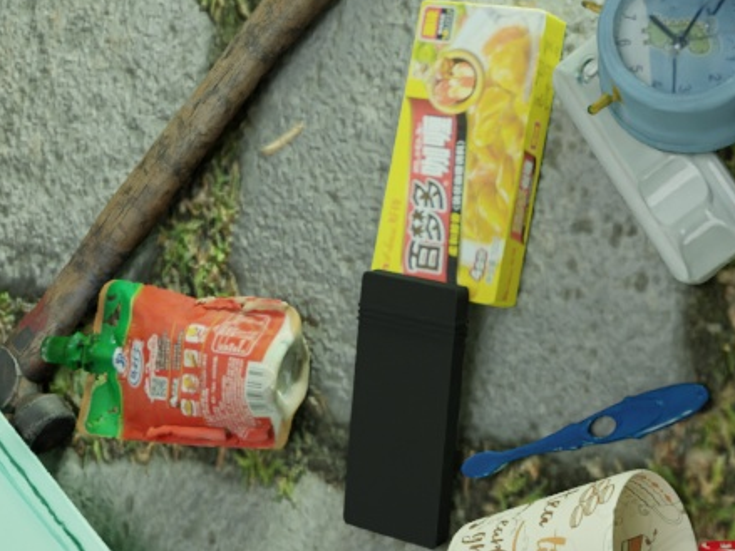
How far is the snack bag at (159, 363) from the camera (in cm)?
83.2
